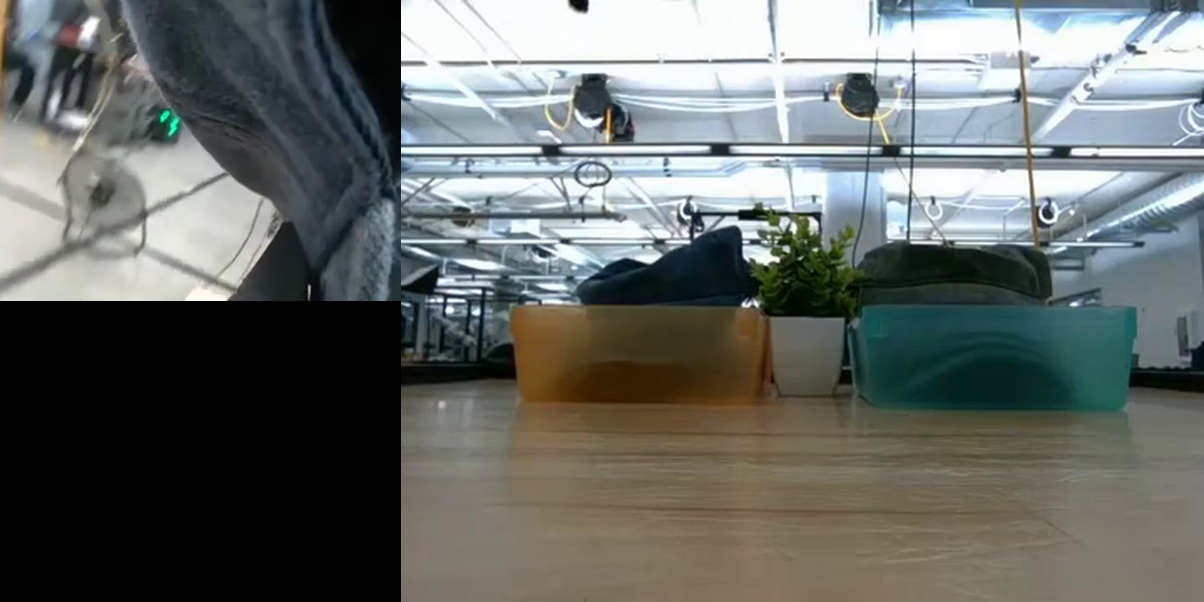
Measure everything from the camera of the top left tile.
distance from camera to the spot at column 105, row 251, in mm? 2944
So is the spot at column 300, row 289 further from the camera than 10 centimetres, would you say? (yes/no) no
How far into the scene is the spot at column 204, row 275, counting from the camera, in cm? 290.4
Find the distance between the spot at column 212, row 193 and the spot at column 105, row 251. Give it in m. 1.719
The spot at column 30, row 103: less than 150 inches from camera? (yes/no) no
